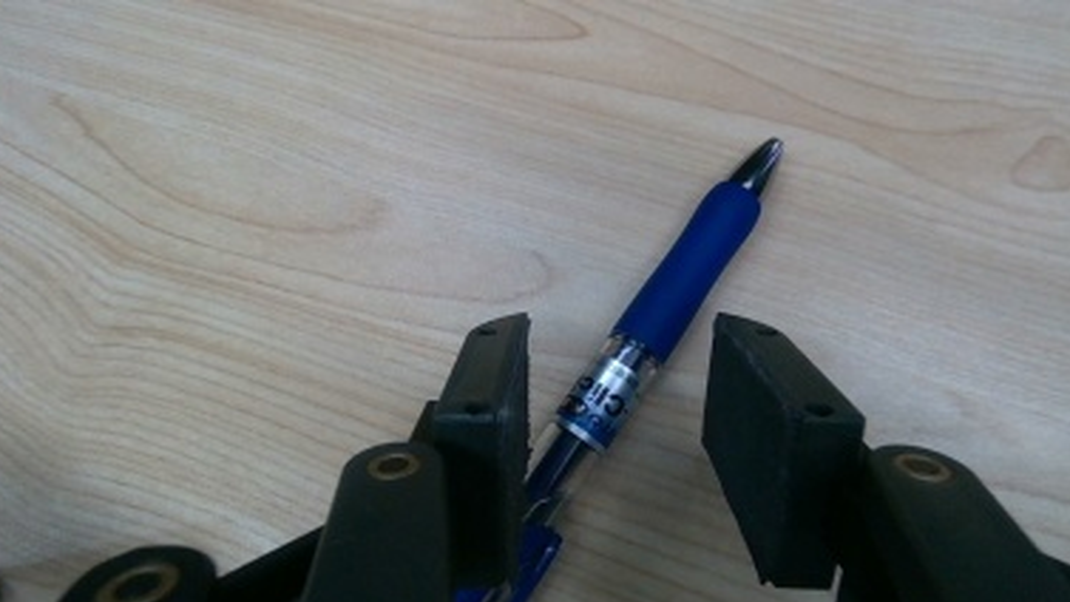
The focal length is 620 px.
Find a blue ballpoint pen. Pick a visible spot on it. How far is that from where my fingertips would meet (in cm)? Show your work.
Where the fingertips would meet: at (607, 376), depth ≈ 11.2 cm
Blue ballpoint pen: at (597, 404), depth ≈ 11.0 cm
Ahead = object depth − fingertip depth = 11.0 − 11.2 = -0.2 cm
Right of the fingertips ≈ -0.2 cm
Down from the fingertips ≈ 0.5 cm
Straight-line distance = √(ahead² + right² + down²) = √((-0.2)² + (-0.2)² + 0.5²) = 0.6 cm
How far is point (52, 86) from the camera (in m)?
0.16
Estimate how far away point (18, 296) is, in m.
0.14
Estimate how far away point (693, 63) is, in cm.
14.4
